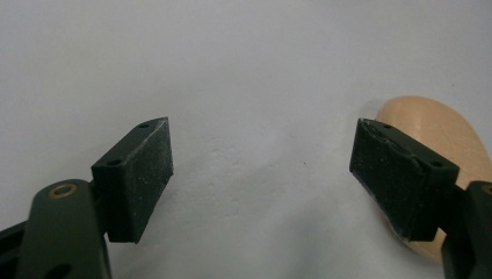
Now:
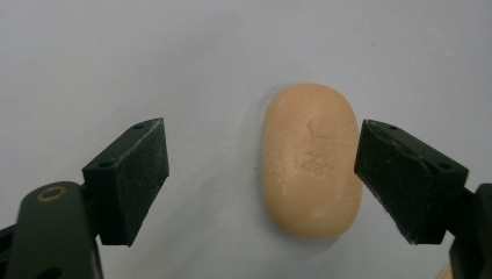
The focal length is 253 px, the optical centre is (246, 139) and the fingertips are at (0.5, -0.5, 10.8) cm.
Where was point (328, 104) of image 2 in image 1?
[445, 113]
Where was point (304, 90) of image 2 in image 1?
[414, 98]
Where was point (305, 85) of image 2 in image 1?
[412, 95]
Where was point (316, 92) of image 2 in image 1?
[427, 101]
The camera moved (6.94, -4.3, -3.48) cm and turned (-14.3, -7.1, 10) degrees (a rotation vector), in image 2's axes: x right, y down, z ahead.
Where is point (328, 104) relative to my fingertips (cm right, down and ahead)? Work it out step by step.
Same point in image 1: (445, 113)
Lens distortion: small
With the camera's turn undone = (445, 113) rotated by (14.3, 7.1, -10) degrees = (507, -7)
Parallax in x = 507 - 328 = 179 px
Pixels from centre = 507 - 246 = 261 px
Depth = (focal length × move right - pixels from centre × move ahead) / parallax = (253 × 6.94 - 261 × (-3.48)) / 179 = (1755.82 - (-908.28)) / 179 = 2664.1 / 179 = 14.9 cm
Right of the camera = (x - centre x) × depth / focal length = (328 - 246) × 14.9 / 253 = 4.8 cm
Down from the camera = (y - centre y) × depth / focal length = (104 - 139) × 14.9 / 253 = -2.1 cm
Offset = (right, down, depth) - fingertips = (4.8, -2.1, 14.9) - (0.5, -0.5, 10.8) = (4.3, -1.6, 4.1) cm
Would closing now pinch that exact spot? no
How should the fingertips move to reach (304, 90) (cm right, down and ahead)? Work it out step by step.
Same point in image 1: (414, 98)
Lens distortion: small
With the camera's turn undone = (414, 98) rotated by (14.3, 7.1, -10) degrees = (466, -18)
Parallax in x = 466 - 304 = 162 px
Pixels from centre = 466 - 246 = 220 px
Depth = (focal length × move right - pixels from centre × move ahead) / parallax = (253 × 6.94 - 220 × (-3.48)) / 162 = (1755.82 - (-765.6)) / 162 = 2521.42 / 162 = 15.6 cm
Right of the camera = (x - centre x) × depth / focal length = (304 - 246) × 15.6 / 253 = 3.6 cm
Down from the camera = (y - centre y) × depth / focal length = (90 - 139) × 15.6 / 253 = -3.0 cm
Offset = (right, down, depth) - fingertips = (3.6, -3.0, 15.6) - (0.5, -0.5, 10.8) = (3.1, -2.5, 4.8) cm
Would closing now pinch that exact spot? no
